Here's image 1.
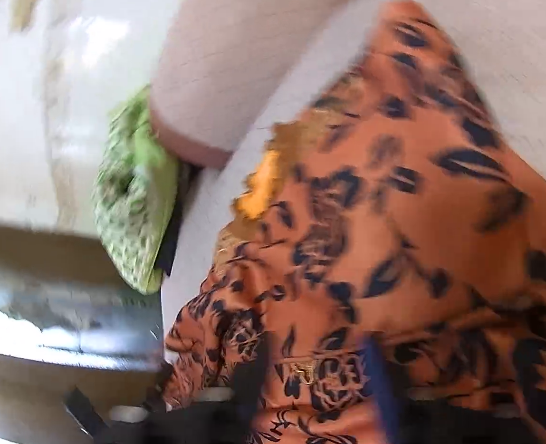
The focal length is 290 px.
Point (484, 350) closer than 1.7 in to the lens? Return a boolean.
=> False
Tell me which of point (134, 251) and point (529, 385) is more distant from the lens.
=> point (134, 251)
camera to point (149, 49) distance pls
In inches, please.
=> 25.1
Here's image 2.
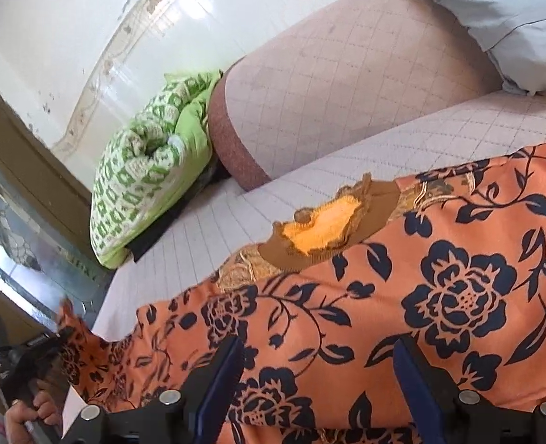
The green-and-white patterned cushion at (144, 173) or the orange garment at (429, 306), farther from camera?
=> green-and-white patterned cushion
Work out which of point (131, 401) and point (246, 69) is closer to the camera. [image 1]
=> point (246, 69)
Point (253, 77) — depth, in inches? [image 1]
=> 16.5
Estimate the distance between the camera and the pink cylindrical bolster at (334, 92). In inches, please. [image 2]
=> 15.9
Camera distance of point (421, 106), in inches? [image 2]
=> 14.3
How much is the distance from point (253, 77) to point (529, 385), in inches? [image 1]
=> 18.6
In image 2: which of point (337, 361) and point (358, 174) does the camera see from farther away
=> point (358, 174)
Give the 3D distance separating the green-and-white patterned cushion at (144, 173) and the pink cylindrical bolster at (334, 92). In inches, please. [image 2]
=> 13.1
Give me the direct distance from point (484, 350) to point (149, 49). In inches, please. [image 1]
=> 34.1
